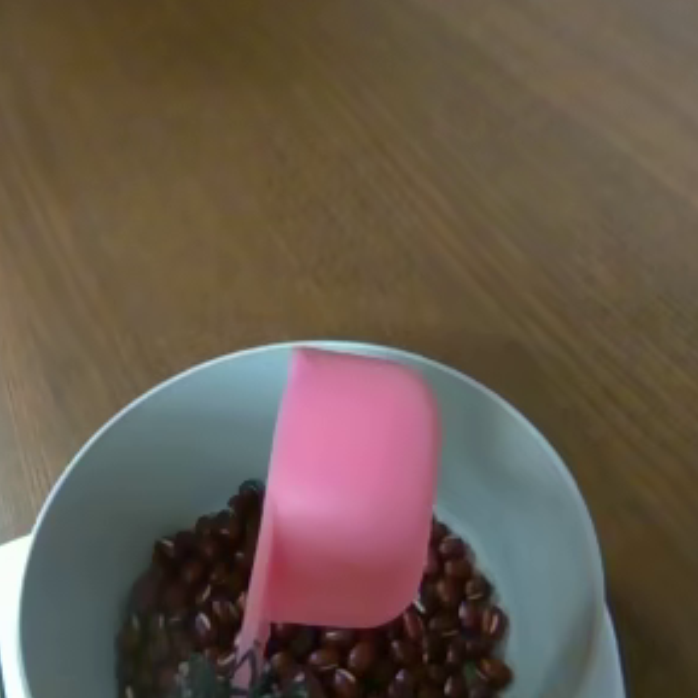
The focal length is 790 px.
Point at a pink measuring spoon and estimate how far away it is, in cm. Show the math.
Location: (356, 431)
Opposite edges: (268, 500), (429, 528)
Size in pixels = √((429 − 268)² + (528 − 500)²) = 163 px
Real size ≈ 2.5 cm
Distance = focal length × real size / size in pixels = 790 × 2.5 / 163 = 12.1 cm
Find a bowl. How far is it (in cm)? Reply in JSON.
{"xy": [158, 469], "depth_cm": 20.1}
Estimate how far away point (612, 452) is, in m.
0.264
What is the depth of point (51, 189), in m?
0.407
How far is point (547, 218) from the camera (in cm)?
33.8
